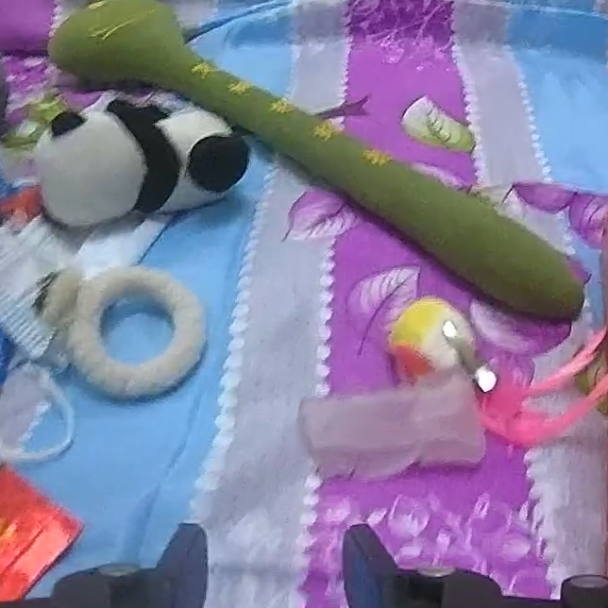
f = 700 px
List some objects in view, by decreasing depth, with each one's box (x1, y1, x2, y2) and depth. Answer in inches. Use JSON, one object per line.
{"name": "panda plush toy", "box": [33, 98, 250, 228], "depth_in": 12.7}
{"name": "beige ring toy", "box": [46, 266, 207, 398], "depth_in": 10.5}
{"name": "translucent pink plastic piece", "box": [299, 372, 486, 479], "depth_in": 9.6}

